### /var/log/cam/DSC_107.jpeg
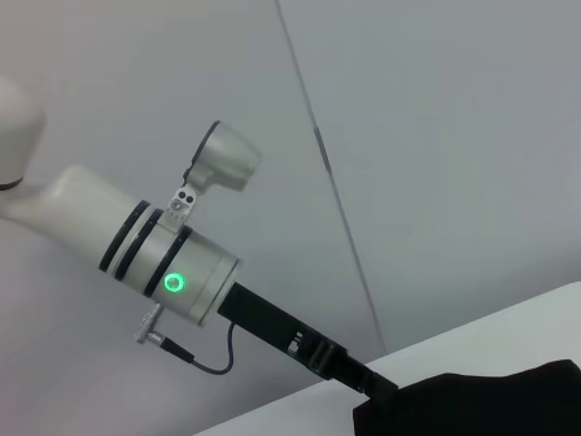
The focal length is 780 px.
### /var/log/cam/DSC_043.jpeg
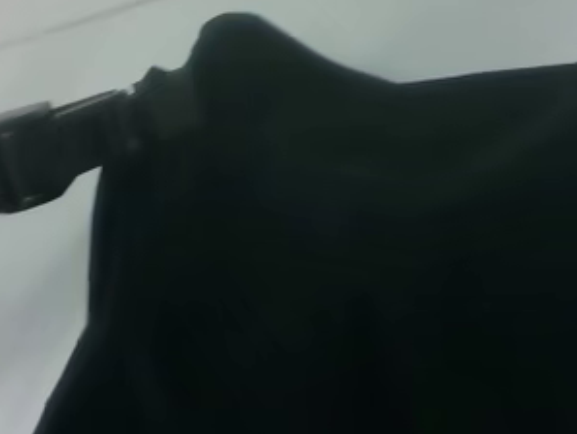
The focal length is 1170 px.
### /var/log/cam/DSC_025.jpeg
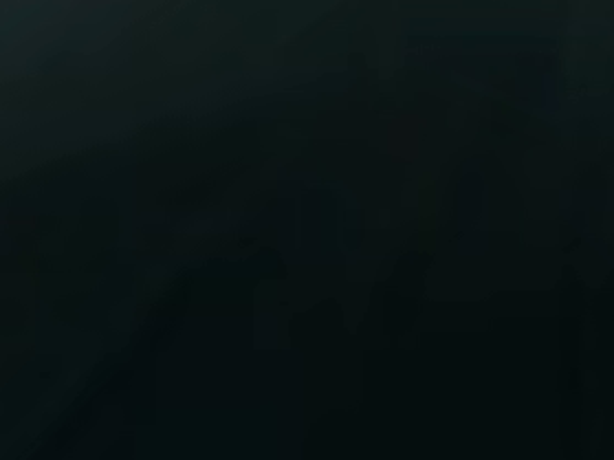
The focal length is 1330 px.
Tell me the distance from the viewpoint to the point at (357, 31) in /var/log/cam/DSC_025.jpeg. 18.0 inches.
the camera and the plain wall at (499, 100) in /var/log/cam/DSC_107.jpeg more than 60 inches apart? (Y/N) N.
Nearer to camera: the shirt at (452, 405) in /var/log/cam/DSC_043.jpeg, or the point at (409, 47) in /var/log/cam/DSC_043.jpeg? The shirt at (452, 405) in /var/log/cam/DSC_043.jpeg.
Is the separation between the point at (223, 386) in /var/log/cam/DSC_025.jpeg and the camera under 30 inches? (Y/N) Y.
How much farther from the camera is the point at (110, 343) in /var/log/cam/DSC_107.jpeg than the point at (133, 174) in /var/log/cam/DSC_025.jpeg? 10.3 inches.
